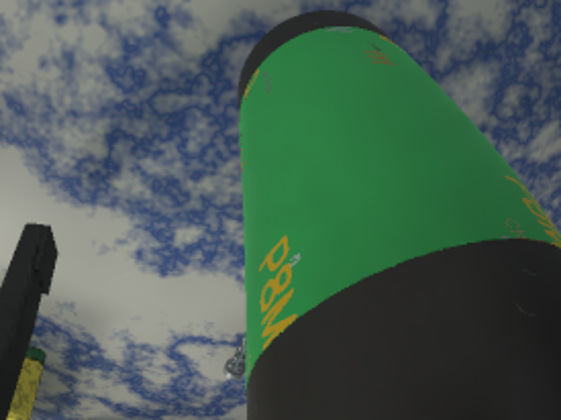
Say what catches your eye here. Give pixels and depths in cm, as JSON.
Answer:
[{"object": "bolt", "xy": [237, 363], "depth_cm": 17.9}, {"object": "bottle", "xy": [423, 376], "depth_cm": 3.2}]

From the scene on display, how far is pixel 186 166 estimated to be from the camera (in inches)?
5.01

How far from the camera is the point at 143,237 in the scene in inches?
5.61

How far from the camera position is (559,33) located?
11.2 cm

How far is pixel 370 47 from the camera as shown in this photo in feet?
0.266

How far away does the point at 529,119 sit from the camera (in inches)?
5.07

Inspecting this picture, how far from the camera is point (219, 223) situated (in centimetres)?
14.1
